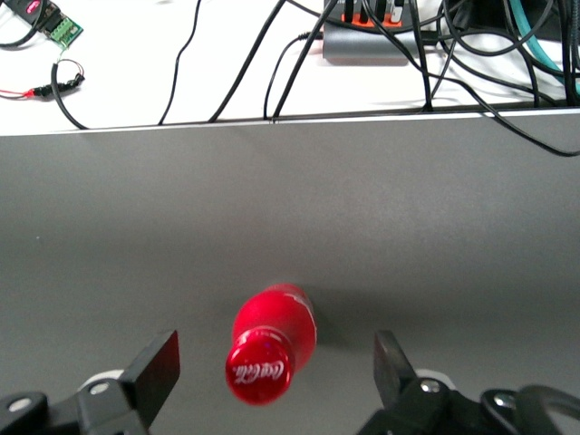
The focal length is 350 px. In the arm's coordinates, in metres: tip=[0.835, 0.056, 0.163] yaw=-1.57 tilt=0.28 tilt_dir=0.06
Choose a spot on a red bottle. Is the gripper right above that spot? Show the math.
Red bottle: pixel (275, 326)
Where the gripper would land: (277, 326)
Error right in the image ~ -0.002 m
Error up in the image ~ -0.001 m
Image right, in the arm's axes = (cos(yaw), sin(yaw)) = (cos(-1.57), sin(-1.57)) = (0.001, -1.000)
Image up, in the arm's axes = (-sin(yaw), cos(yaw)) = (1.000, 0.001)
Move = error right * image right + error up * image up = -0.002 * (0.001, -1.000) + (-0.001) * (1.000, 0.001) = (-0.001, 0.002) m
New position = tip + move = (0.835, 0.056) + (-0.001, 0.002) = (0.834, 0.058) m
Distance to move = sqrt((-0.001)**2 + 0.002**2) = 0.002 m
Lined up (within 0.02 m)? 0.002 < 0.02, so yes
